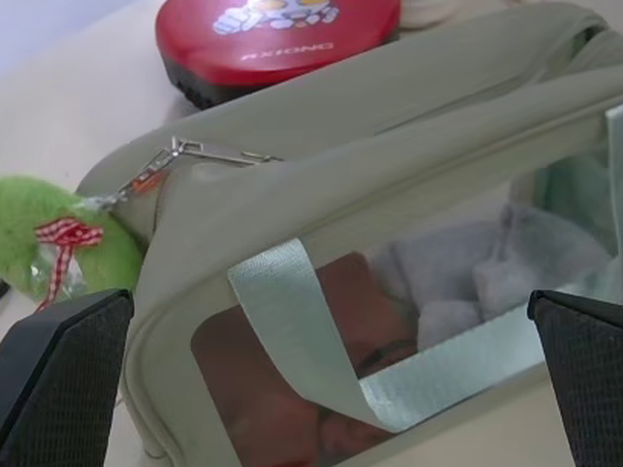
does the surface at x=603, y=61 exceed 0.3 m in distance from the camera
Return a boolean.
False
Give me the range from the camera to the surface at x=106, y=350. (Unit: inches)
3.3
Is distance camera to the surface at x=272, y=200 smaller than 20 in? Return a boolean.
True
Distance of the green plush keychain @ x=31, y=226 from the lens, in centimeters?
20.9
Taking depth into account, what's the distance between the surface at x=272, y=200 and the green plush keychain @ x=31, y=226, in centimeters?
9.0
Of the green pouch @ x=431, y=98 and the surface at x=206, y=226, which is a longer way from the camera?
green pouch @ x=431, y=98
